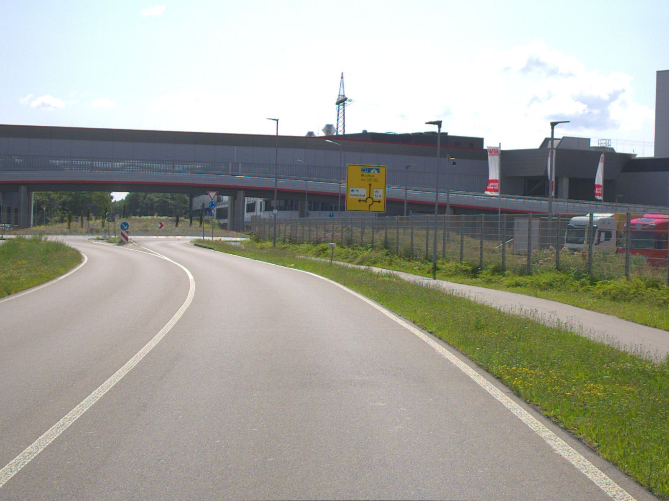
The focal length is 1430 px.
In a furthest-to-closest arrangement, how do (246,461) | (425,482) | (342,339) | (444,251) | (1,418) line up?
(444,251) > (342,339) > (1,418) > (246,461) > (425,482)

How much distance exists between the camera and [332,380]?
13938 millimetres

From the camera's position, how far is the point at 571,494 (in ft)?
27.0

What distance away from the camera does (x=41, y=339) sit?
18.7m

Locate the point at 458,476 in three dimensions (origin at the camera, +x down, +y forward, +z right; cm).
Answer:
(140, 892, 78)

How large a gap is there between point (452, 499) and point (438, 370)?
698 centimetres

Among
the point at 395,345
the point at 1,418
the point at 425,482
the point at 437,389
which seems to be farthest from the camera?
the point at 395,345

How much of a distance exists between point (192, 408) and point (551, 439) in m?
3.19

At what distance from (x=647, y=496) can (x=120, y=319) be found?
51.4ft

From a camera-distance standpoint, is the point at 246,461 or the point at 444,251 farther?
the point at 444,251

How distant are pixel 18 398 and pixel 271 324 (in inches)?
364

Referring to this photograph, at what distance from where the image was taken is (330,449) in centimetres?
980

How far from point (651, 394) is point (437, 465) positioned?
4417 millimetres

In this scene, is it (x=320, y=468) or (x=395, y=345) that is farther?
(x=395, y=345)

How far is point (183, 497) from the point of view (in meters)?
8.16

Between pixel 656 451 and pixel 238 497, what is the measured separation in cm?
304

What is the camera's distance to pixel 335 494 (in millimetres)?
8202

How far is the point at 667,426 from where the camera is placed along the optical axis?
10845 mm

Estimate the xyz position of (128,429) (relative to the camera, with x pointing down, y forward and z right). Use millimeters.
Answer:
(1346, 10836, -1553)

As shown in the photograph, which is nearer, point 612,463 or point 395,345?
point 612,463

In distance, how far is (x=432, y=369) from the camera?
15118 millimetres

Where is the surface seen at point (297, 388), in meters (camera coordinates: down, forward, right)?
(1.28, 13.38, -0.35)

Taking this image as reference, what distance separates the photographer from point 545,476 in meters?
8.71
